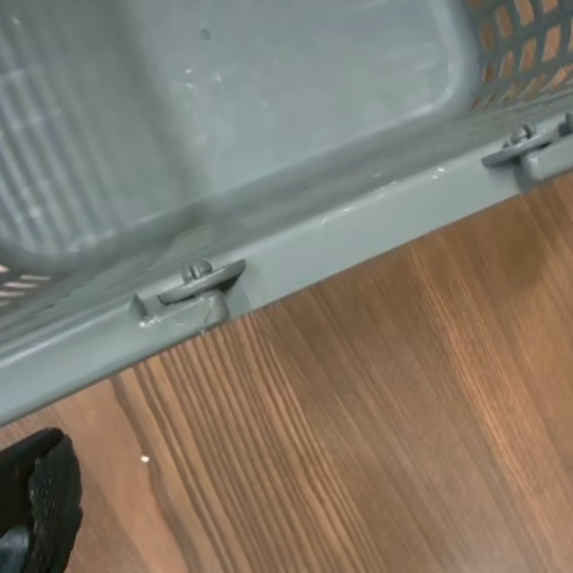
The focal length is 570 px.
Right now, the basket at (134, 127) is 34.7 cm from the gripper tips.
